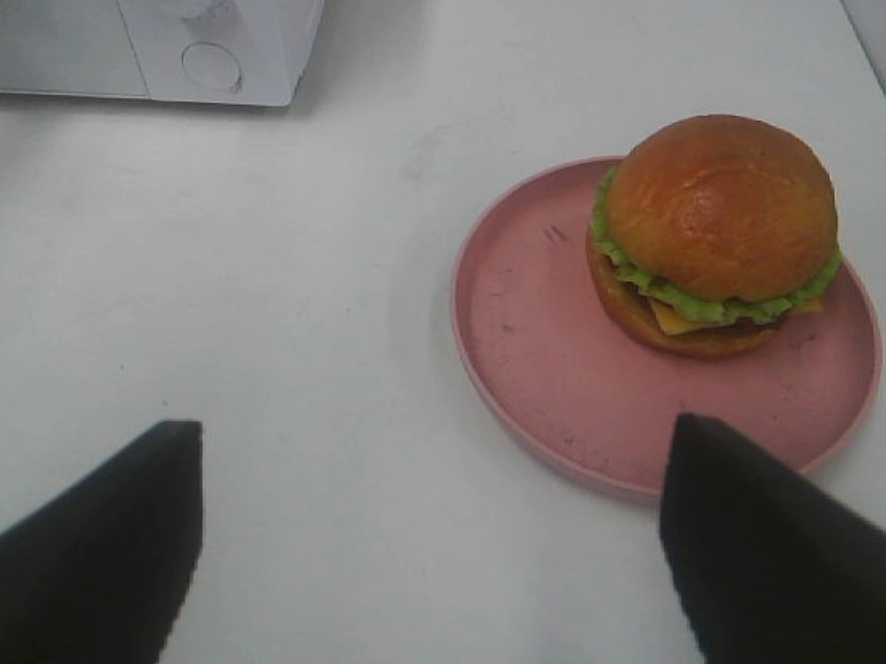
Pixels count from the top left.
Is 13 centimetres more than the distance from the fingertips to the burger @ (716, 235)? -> nope
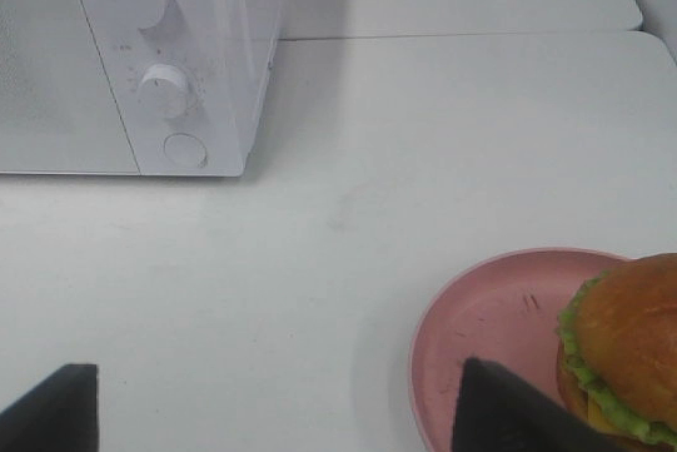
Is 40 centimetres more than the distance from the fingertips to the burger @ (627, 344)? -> yep
